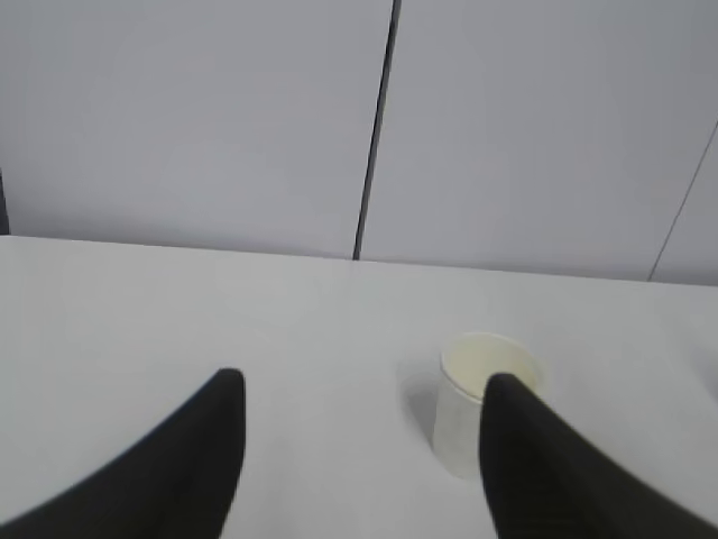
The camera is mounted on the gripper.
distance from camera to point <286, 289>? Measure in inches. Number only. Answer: 22.5
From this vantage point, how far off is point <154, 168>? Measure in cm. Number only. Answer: 58.6
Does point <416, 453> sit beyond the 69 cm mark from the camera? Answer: Nope
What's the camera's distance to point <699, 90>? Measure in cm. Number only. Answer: 59.9
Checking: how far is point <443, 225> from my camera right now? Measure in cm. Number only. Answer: 64.4
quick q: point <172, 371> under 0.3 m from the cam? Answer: Nope
